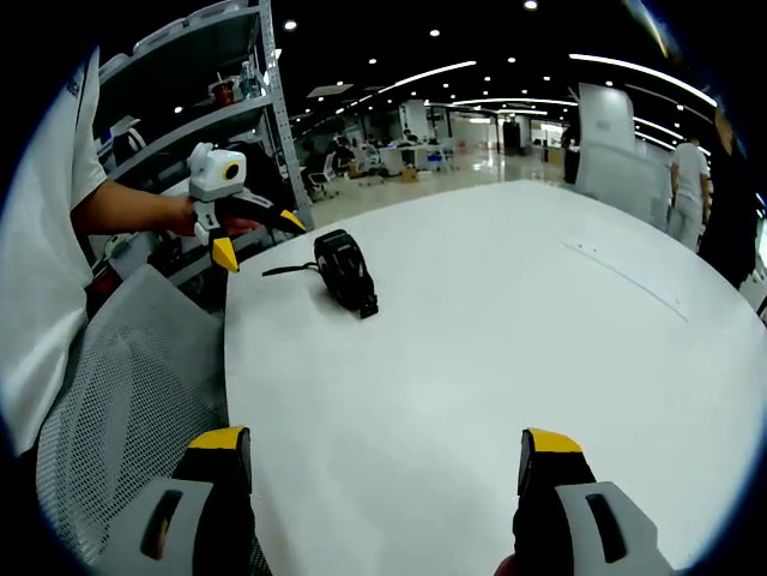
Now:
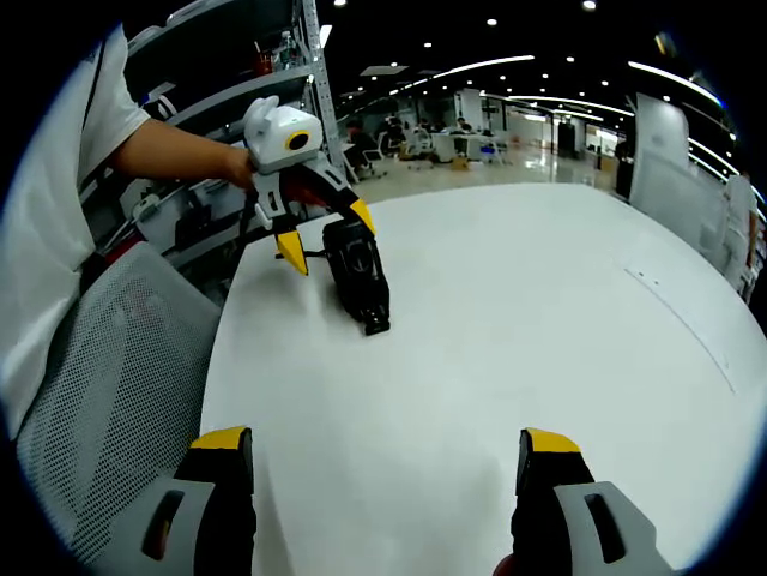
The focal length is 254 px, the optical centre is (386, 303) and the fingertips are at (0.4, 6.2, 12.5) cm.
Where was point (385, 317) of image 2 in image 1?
[374, 303]
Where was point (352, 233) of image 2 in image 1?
[341, 240]
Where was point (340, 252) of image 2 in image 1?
[334, 256]
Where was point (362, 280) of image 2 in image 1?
[351, 277]
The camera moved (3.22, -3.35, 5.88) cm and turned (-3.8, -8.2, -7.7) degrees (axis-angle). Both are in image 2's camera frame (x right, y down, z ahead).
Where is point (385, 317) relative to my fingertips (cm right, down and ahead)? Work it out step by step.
Same point in image 1: (374, 303)
Lens distortion: small
Without the rotation = (374, 303) rotated by (3.8, 8.2, 7.7) degrees = (412, 287)
Disparity in y = 287 - 317 = -30 px
Pixels from centre = 287 - 303 = -16 px
Depth = (focal length · move down - pixels from centre · move ahead) / disparity = (254 · (-3.35) - (-16) · 5.88) / (-30) = (-850.9 - (-94.08)) / (-30) = -756.82 / (-30) = 25.2 cm
Right of the camera = (x - centre x) · depth / focal length = (385 - 386) · 25.2 / 254 = -0.1 cm
Down from the camera = (y - centre y) · depth / focal length = (317 - 303) · 25.2 / 254 = 1.4 cm
Offset = (right, down, depth) - fingertips = (-0.1, 1.4, 25.2) - (0.4, 6.2, 12.5) = (-0.5, -4.8, 12.7) cm
Between the fingers? no
